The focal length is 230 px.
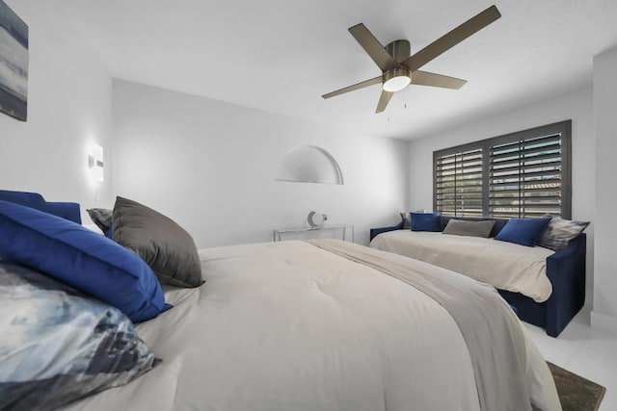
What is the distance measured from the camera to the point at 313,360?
1.90ft

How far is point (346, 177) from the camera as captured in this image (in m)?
4.12

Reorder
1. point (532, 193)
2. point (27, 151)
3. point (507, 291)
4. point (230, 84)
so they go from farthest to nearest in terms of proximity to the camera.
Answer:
1. point (532, 193)
2. point (230, 84)
3. point (507, 291)
4. point (27, 151)

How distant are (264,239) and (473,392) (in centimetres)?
289

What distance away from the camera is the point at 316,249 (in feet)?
5.69

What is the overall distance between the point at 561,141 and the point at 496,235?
1.36 m

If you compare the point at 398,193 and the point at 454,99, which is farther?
the point at 398,193

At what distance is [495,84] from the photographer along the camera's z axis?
99.8 inches

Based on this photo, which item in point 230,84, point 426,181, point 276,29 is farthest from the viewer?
point 426,181

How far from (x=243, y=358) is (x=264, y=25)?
7.00 ft

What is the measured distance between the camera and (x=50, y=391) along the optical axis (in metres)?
0.38

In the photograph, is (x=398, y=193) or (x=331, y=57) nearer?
(x=331, y=57)

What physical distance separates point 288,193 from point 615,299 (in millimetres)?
3473

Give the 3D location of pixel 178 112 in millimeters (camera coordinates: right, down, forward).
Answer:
(-1594, -1149, 2787)

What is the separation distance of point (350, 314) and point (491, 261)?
2279 mm

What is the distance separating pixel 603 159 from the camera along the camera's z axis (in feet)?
6.39

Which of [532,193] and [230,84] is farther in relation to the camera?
[532,193]

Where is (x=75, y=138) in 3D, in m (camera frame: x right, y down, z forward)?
(-1.78, -0.51, 1.73)

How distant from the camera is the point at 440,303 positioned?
0.86 metres

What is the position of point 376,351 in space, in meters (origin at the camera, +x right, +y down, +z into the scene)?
(0.19, 0.41, 0.63)

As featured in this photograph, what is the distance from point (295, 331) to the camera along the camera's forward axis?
2.18 feet

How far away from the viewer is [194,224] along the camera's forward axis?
2900mm

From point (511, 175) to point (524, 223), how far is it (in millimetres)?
970
